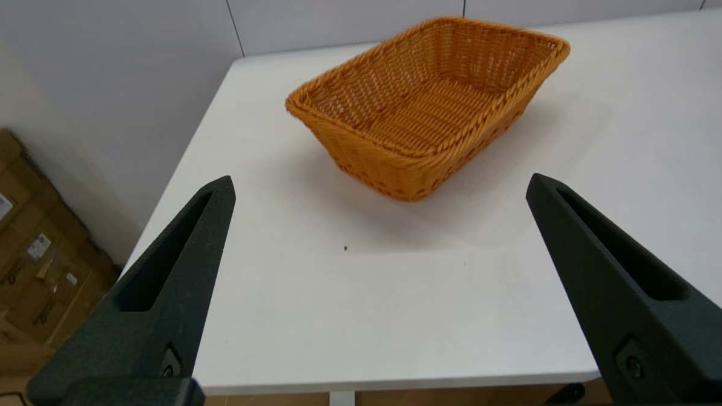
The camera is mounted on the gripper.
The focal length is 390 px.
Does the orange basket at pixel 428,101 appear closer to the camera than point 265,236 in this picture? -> Nope
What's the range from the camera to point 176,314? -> About 7.8 centimetres
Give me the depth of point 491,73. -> About 50.8 centimetres
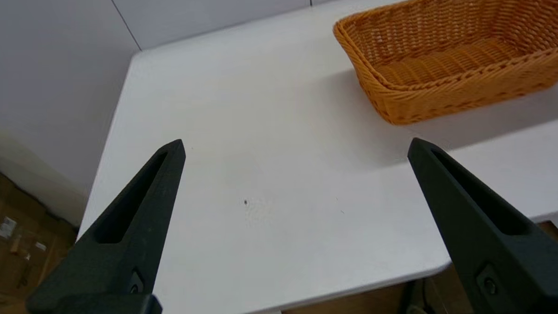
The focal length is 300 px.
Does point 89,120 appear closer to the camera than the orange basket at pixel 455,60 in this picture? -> Nope
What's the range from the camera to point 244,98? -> About 49.2 centimetres
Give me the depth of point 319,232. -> About 32.1 centimetres
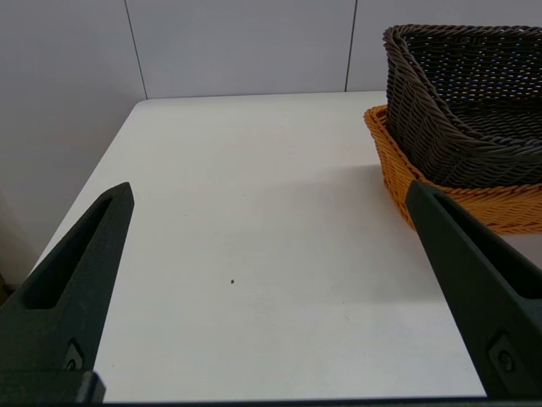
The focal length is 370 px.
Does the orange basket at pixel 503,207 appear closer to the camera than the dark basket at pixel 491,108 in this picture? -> Yep
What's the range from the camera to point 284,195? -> About 47.5 centimetres
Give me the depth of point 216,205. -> About 45.9 centimetres
